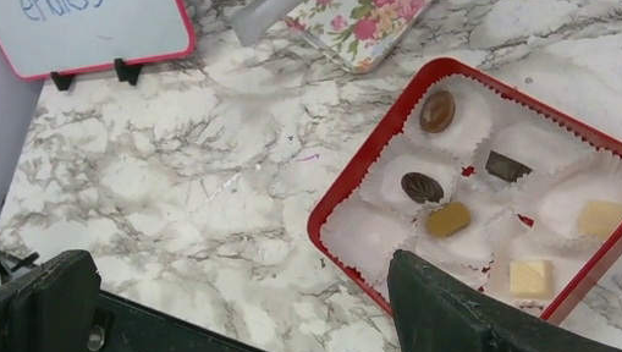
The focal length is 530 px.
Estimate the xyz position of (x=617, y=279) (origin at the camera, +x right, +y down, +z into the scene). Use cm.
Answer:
(20.7, 7.1, 37.8)

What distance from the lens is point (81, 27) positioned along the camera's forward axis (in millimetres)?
693

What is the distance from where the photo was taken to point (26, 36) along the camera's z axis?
0.76 m

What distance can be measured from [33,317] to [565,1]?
0.47 m

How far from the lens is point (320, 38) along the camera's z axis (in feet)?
1.86

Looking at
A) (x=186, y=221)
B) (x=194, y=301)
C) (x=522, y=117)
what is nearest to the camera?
(x=522, y=117)

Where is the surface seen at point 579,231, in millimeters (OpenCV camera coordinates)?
(186, 39, 387)

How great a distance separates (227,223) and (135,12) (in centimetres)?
28.8

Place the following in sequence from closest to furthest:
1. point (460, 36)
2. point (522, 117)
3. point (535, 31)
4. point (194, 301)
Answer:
point (522, 117), point (535, 31), point (460, 36), point (194, 301)

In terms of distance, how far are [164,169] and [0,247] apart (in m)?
0.35

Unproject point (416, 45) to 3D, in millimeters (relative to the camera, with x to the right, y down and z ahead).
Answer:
(96, -121, 511)

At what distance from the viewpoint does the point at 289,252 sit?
51.2cm

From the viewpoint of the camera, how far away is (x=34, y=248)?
2.351 ft

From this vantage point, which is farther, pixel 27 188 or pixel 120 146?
pixel 27 188

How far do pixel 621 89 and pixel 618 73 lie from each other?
0.043 feet

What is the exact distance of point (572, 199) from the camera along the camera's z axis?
15.56 inches

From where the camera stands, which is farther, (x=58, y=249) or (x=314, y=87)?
(x=58, y=249)

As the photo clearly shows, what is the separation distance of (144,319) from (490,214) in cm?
38.3

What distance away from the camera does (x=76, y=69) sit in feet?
2.45

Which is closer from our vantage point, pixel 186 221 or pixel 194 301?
pixel 194 301

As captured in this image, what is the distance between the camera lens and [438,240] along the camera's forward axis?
1.424 ft

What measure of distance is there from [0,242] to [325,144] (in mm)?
564

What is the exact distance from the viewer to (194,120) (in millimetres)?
630
